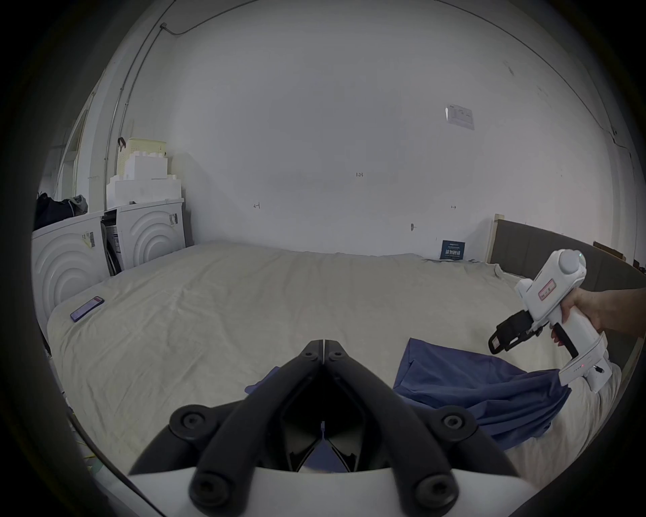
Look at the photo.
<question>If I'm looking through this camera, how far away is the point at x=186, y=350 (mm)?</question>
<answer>About 304 mm.</answer>
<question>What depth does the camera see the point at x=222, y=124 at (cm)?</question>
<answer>About 101.7 cm.</answer>
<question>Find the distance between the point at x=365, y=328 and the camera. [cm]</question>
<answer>About 42.8 cm.</answer>
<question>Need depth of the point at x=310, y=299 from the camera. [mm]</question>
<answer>About 554 mm.</answer>
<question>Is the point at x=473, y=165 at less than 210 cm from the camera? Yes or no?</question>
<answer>Yes.</answer>
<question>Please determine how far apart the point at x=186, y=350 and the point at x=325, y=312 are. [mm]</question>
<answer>About 352 mm.</answer>
